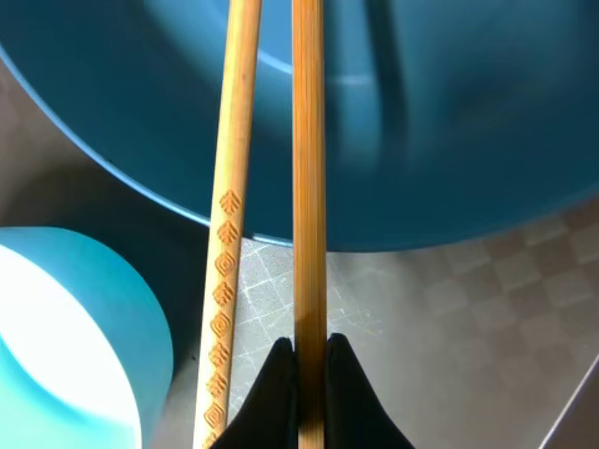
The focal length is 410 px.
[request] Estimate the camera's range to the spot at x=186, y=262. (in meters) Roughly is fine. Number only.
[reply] 0.16
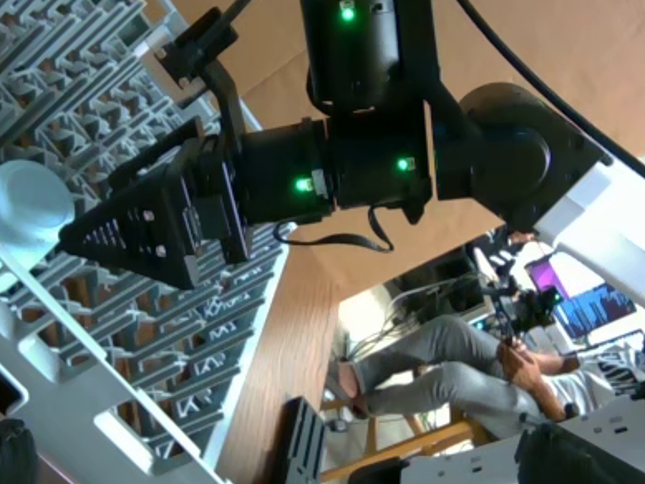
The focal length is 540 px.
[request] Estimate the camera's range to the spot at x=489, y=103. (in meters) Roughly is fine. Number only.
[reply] 0.30
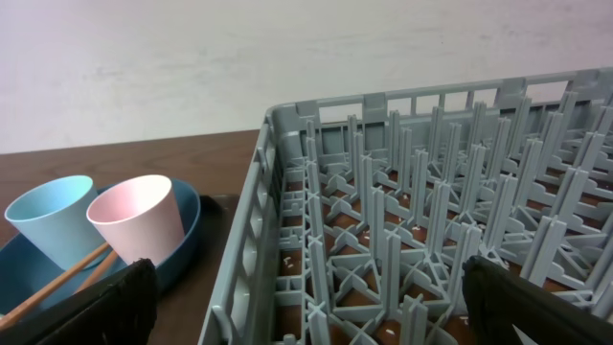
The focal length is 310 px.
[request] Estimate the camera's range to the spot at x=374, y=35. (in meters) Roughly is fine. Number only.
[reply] 0.53
